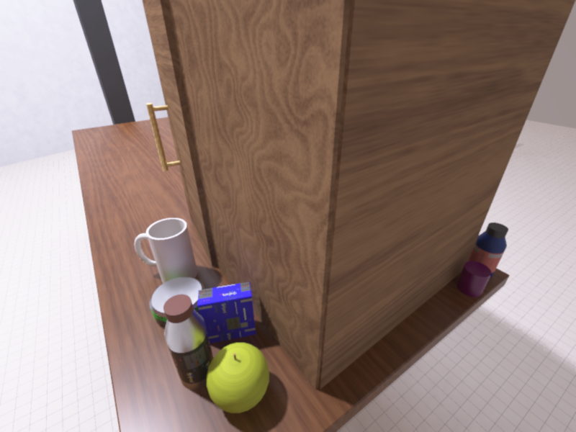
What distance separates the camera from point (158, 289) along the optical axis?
47.8cm

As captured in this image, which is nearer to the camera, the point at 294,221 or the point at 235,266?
the point at 294,221

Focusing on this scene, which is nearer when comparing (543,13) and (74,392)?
(543,13)

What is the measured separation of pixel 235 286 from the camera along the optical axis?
0.414m

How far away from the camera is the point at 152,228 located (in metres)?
0.507

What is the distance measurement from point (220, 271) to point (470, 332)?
1.075 metres

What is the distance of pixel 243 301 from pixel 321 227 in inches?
8.16

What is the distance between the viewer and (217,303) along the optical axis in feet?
1.287

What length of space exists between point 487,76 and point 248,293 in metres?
0.370

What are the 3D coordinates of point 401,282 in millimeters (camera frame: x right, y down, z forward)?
(151, 89, 387)

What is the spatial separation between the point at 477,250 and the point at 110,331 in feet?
2.075

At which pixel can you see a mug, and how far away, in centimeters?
(169, 250), 48.5 centimeters

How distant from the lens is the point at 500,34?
0.269 meters

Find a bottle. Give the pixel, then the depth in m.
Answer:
[187,341], 0.327 m

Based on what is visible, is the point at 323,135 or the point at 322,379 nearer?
the point at 323,135

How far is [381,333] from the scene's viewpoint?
0.424 meters

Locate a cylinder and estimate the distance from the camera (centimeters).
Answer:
(473, 279), 48.6 centimeters

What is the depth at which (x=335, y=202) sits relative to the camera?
0.230m

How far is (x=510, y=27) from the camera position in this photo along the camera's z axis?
0.275m

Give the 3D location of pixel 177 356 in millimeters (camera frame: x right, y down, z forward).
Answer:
(-128, 164, 338)
